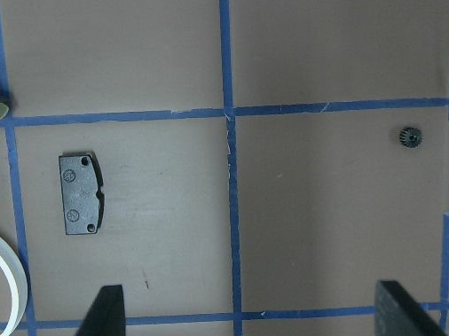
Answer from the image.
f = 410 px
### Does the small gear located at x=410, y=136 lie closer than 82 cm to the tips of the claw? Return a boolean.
True

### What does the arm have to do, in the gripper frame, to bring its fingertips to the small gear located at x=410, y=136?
Right by 19.8 cm, up by 3.4 cm, forward by 29.4 cm

